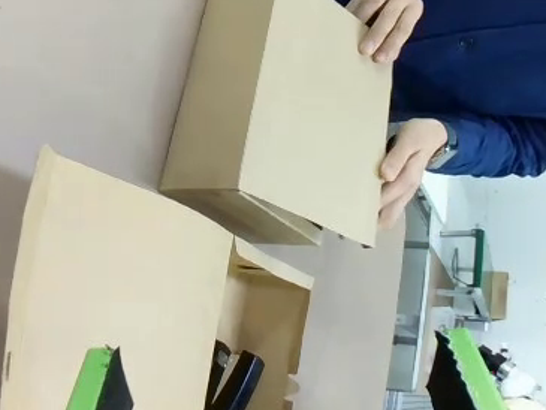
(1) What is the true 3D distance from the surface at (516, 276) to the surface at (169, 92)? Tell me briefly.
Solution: Between the surface at (516, 276) and the surface at (169, 92), the distance is 3491 millimeters.
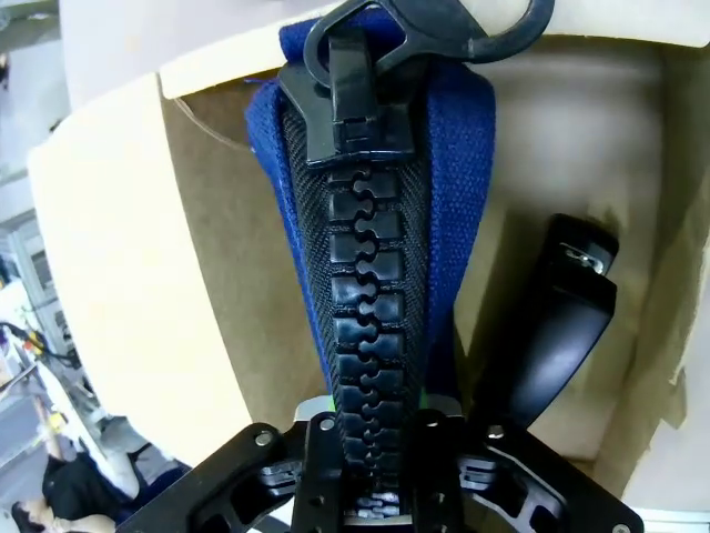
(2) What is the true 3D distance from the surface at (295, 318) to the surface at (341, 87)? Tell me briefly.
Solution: Between the surface at (295, 318) and the surface at (341, 87), the distance is 170 millimeters.
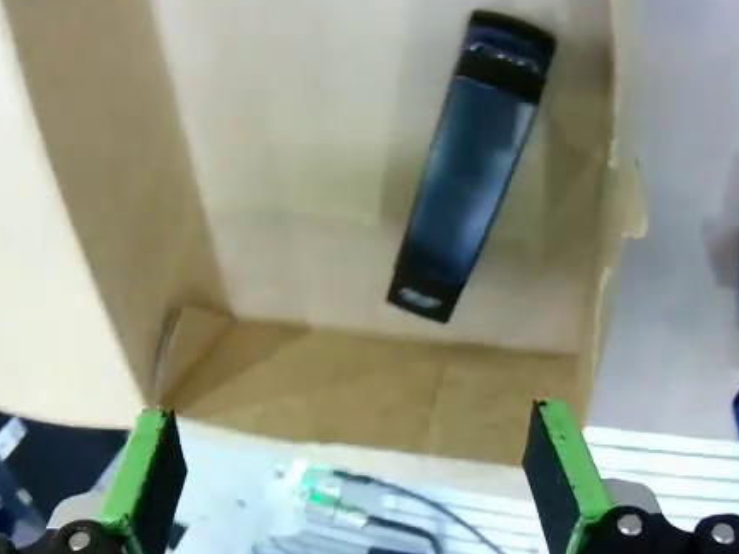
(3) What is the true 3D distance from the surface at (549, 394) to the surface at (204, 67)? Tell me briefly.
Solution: Between the surface at (549, 394) and the surface at (204, 67), the distance is 205 millimeters.
